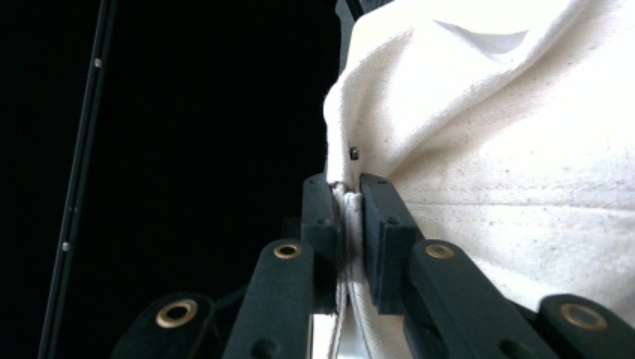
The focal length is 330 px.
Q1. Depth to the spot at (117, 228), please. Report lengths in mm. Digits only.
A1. 973

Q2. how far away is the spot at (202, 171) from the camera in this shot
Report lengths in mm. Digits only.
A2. 1094

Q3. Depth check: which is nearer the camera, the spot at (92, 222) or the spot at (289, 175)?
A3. spot at (92, 222)

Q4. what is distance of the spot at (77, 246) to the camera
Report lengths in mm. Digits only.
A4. 921

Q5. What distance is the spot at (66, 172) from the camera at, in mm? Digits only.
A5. 889

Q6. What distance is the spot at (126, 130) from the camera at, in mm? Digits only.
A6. 961

